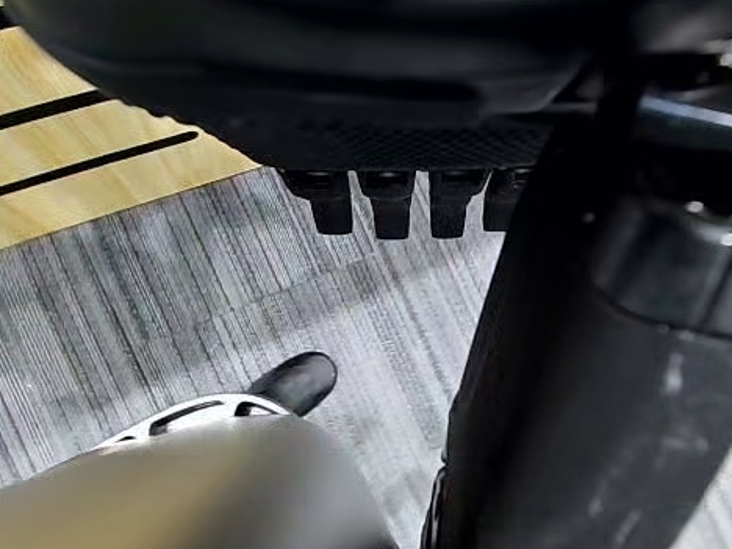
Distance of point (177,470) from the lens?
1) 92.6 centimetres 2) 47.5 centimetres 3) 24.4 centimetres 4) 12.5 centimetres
4
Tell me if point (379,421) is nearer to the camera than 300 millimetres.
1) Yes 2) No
2
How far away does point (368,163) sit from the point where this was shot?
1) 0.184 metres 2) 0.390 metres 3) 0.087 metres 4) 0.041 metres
3
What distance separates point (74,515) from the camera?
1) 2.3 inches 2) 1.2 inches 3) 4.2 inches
3
